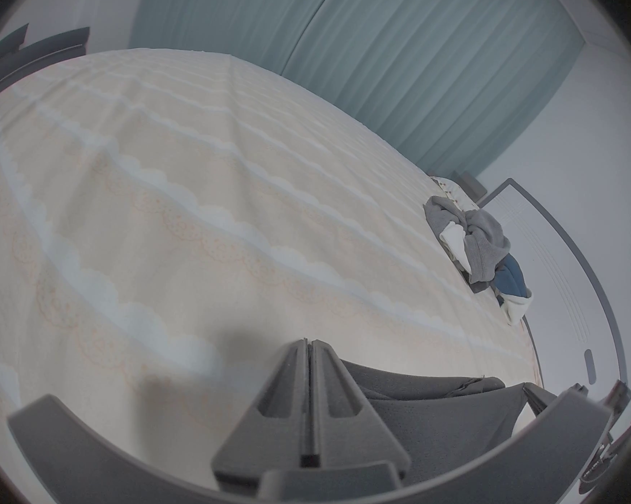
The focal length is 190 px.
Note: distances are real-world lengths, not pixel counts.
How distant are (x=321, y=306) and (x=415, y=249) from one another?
192 millimetres

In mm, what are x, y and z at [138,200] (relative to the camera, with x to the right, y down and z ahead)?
(-109, -32, 85)

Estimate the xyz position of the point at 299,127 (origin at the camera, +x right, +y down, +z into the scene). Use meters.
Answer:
(-0.028, -0.221, 0.294)

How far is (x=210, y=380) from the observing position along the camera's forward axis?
0.065 meters

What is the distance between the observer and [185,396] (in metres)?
0.056

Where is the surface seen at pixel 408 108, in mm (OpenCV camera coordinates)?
(651, -987, 1023)

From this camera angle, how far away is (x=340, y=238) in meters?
0.168

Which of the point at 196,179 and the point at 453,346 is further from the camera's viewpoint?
the point at 453,346

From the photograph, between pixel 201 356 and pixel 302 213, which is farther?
pixel 302 213

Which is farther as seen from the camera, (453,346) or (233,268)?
(453,346)

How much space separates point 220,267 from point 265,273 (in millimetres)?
27

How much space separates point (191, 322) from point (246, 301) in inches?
1.18

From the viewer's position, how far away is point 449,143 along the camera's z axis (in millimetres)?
1128

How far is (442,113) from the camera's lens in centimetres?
97.9

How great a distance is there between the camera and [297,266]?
12.6 centimetres

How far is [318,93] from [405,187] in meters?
1.117

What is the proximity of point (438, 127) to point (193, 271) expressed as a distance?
1.651 m

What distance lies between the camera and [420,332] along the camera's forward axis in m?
0.154

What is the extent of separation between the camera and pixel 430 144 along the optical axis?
3.826 ft

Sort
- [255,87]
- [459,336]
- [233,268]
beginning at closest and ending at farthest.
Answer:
[233,268] < [459,336] < [255,87]

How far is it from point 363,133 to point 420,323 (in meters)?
0.751

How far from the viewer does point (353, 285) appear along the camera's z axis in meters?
0.143

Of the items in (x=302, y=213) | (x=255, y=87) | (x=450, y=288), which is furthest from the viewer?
(x=255, y=87)
